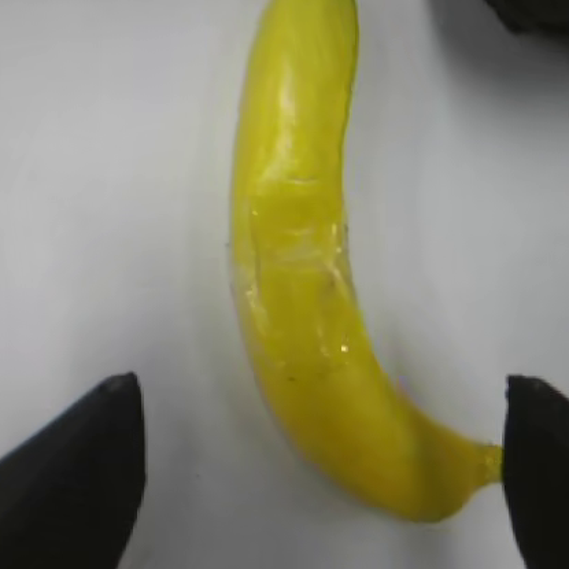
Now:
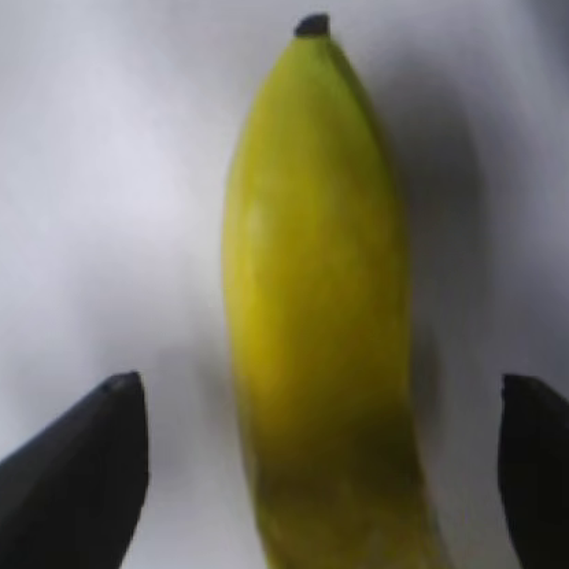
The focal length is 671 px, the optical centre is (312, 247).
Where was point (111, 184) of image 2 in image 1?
[171, 27]
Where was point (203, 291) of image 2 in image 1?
[213, 107]
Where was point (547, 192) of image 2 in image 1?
[427, 93]
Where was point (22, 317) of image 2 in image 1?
[87, 97]
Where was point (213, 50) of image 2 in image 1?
out of view
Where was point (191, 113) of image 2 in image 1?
out of view
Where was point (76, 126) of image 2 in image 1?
out of view
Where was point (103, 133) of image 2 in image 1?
out of view
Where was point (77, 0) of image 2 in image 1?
out of view
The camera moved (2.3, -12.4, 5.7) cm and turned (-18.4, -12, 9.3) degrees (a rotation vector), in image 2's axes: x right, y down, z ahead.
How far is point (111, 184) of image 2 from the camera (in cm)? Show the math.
Same point in image 1: (171, 27)
Lens distortion: small
Corrected for the turn = (171, 27) rotated by (18.4, 12, -9.3) degrees = (245, -218)
Parallax in y = -218 - 184 = -402 px
Pixels from centre = -218 - 247 = -465 px
Depth = (focal length * move down - pixels from centre * move ahead) / parallax = (671 * (-12.4) - (-465) * 5.7) / (-402) = (-8320.4 - (-2650.5)) / (-402) = -5669.9 / (-402) = 14.1 cm
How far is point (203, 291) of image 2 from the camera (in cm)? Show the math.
Same point in image 1: (213, 107)
Lens distortion: small
Corrected for the turn = (213, 107) rotated by (18.4, 12, -9.3) degrees = (309, -130)
Parallax in y = -130 - 291 = -421 px
Pixels from centre = -130 - 247 = -377 px
Depth = (focal length * move down - pixels from centre * move ahead) / parallax = (671 * (-12.4) - (-377) * 5.7) / (-421) = (-8320.4 - (-2148.9)) / (-421) = -6171.5 / (-421) = 14.7 cm
